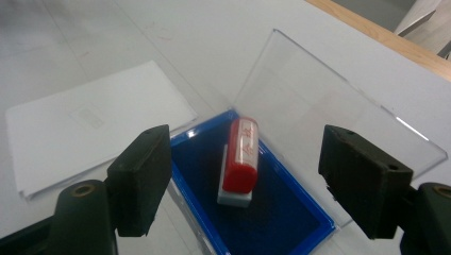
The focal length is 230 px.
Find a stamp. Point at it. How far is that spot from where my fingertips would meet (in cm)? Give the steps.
Where the fingertips would meet: at (243, 140), depth ≈ 11.2 cm
Stamp: at (240, 156), depth ≈ 13.5 cm
Forward = object depth - fingertip depth = 13.5 - 11.2 = 2.3 cm
Right of the fingertips ≈ 0.0 cm
Down from the fingertips ≈ 1.1 cm
Distance = √(forward² + right² + down²) = √(2.3² + 0.0² + 1.1²) = 2.5 cm
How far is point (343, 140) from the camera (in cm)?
8.6
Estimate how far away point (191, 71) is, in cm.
28.2
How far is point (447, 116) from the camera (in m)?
0.27
